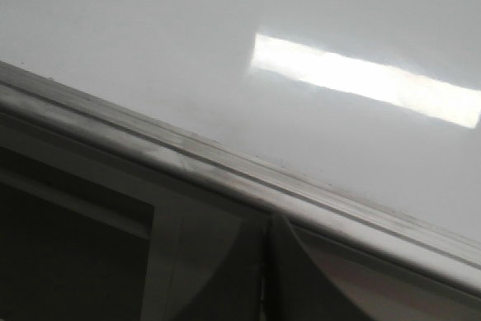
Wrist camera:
Taken left-right from the claw, the board at pixel x=165, y=30 is located 5.1 centimetres to the left.
The rail at pixel x=205, y=158 lies roughly 8.2 centimetres from the fingertips.
The camera sees the board at pixel x=165, y=30 at a depth of 20.8 centimetres.
Looking through the wrist camera, the vertical separation between the gripper's forward line and the board at pixel x=165, y=30 is 4.9 centimetres up.
